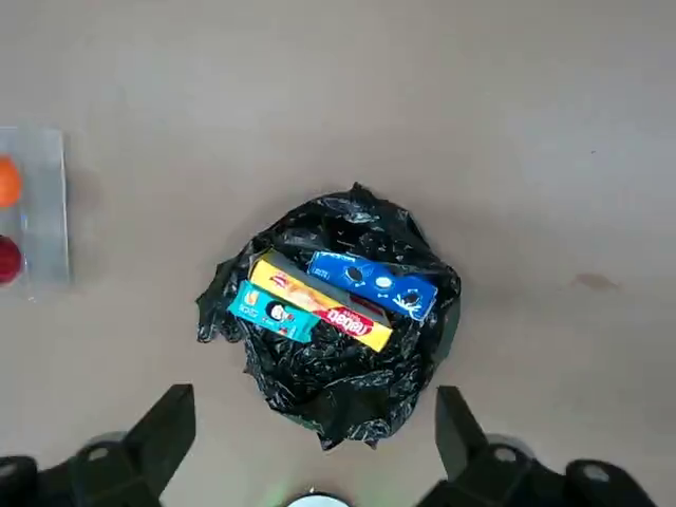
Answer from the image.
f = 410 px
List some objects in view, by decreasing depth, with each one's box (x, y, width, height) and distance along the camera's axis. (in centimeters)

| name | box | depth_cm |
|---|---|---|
| black plastic bag | [196, 184, 265, 265] | 64.3 |
| clear plastic container | [0, 127, 71, 172] | 60.0 |
| teal packet | [228, 281, 92, 62] | 59.4 |
| blue box | [307, 251, 130, 70] | 56.2 |
| red ball | [0, 236, 22, 48] | 54.9 |
| yellow red box | [249, 250, 143, 102] | 53.9 |
| orange ball | [0, 155, 22, 52] | 53.1 |

